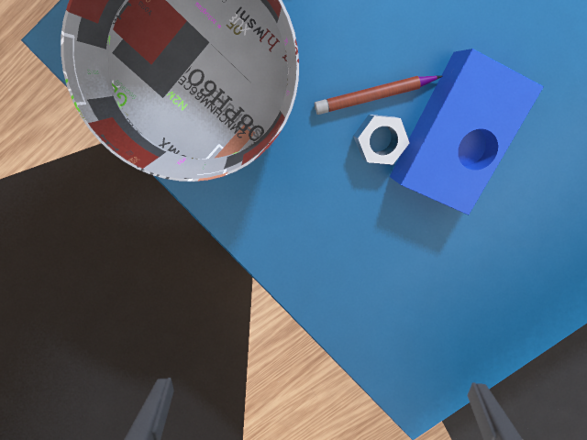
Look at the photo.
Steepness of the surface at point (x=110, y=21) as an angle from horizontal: 86 deg
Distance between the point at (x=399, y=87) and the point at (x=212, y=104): 15.6cm
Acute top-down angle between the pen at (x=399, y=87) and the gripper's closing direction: 15 deg
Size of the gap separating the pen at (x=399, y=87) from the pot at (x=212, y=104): 2.4cm
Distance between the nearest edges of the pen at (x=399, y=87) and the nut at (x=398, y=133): 1.1cm
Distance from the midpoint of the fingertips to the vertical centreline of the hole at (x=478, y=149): 16.3cm
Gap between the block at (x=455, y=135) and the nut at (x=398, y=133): 0.5cm
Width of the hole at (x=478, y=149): 3.4cm
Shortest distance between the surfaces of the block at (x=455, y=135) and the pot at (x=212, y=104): 11.2cm
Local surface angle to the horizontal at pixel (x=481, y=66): 0 deg
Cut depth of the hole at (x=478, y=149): 2.0cm
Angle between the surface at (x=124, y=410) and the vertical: 0 deg
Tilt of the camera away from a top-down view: 18 deg
